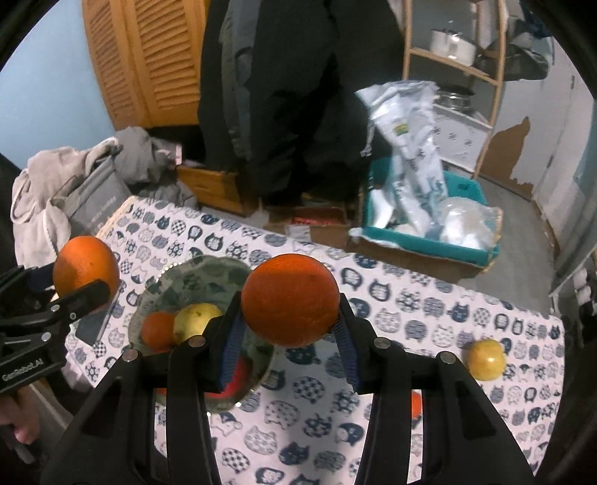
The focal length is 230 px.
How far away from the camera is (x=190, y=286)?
1.239ft

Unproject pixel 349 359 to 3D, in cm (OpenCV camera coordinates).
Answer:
(2.3, 4.4, 7.5)

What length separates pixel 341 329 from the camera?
0.091m

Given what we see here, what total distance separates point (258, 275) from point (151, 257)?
0.415 m

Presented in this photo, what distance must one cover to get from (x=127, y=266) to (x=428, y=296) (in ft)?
1.887

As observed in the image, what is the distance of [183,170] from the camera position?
877 mm

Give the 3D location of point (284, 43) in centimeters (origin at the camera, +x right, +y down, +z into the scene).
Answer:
(-0.8, -38.7, 32.8)

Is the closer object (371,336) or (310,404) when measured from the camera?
(371,336)

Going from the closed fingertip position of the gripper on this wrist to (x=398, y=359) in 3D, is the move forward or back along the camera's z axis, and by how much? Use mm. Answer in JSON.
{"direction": "back", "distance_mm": 67}

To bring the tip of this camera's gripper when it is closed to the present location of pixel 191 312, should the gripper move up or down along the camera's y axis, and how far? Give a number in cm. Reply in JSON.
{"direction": "down", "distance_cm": 5.7}

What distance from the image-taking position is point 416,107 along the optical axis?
0.395m

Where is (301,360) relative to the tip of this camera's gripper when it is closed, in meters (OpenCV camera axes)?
(0.015, 0.116, 0.138)

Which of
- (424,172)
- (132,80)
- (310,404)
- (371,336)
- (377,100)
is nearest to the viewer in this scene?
(371,336)

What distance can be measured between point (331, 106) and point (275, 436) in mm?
623

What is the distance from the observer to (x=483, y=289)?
26.29 inches

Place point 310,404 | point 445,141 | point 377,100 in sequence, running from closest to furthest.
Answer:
point 310,404, point 377,100, point 445,141

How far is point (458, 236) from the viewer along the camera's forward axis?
1.353 ft

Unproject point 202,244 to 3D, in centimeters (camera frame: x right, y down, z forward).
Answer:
(-16.3, 0.7, 41.3)

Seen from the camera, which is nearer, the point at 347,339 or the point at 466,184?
the point at 347,339

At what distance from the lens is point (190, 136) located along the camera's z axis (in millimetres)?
877

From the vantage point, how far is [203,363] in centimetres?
6.7

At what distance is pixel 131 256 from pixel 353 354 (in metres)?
0.507

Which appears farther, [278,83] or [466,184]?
[466,184]

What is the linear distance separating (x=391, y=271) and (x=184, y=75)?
2.497ft

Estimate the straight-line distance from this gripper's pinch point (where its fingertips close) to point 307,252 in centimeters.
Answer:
25.2

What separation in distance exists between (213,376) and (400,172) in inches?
19.74

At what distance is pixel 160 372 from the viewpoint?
2.40 inches
